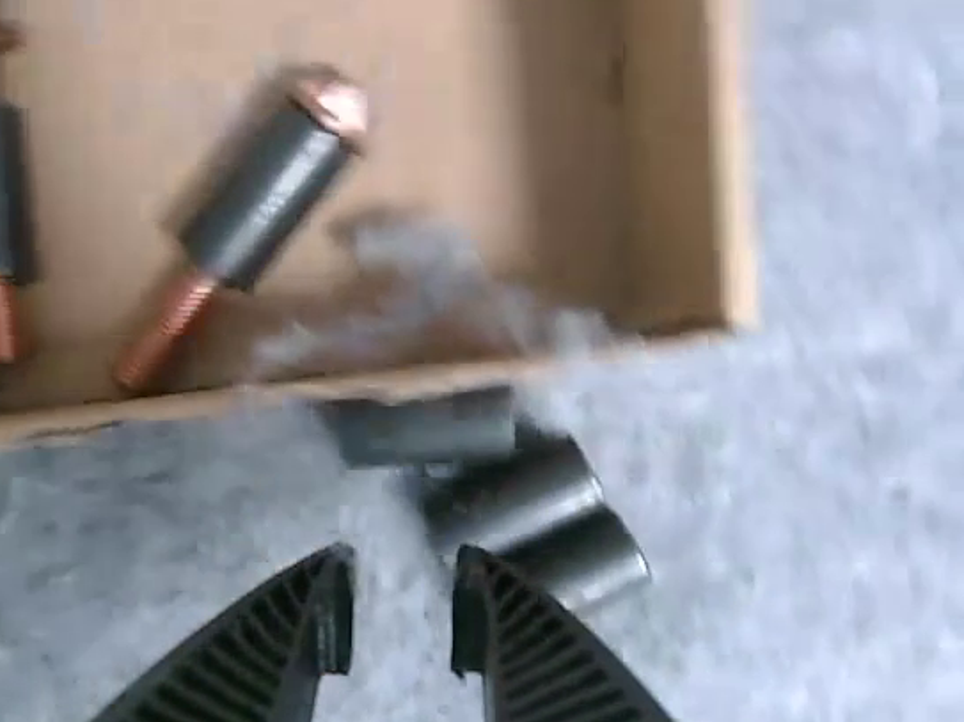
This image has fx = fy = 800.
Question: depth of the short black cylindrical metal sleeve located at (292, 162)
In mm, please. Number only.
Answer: 165

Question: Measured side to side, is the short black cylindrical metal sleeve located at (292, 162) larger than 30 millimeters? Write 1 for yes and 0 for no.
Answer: 0

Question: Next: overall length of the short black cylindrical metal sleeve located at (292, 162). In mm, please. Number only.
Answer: 38

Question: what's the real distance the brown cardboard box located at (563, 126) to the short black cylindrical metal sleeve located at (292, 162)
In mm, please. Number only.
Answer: 60

